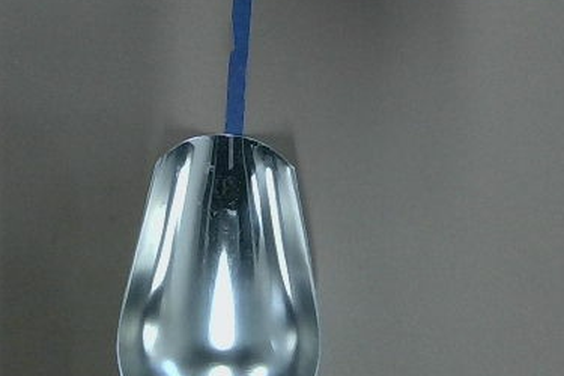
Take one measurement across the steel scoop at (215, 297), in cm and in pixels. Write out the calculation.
Physical size ~ 9.5 cm
Edges: (125, 297), (315, 297)
Size in the image = 315 - 125 = 190 px
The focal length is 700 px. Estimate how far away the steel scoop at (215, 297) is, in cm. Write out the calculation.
Distance = focal length * physical size / size in the image = 700 * 9.5 / 190 = 35.0 cm
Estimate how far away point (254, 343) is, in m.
0.342
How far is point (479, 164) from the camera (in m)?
0.368
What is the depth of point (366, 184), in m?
0.371
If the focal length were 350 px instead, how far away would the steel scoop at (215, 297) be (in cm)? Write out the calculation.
Distance = focal length * physical size / size in the image = 350 * 9.5 / 190 = 17.5 cm
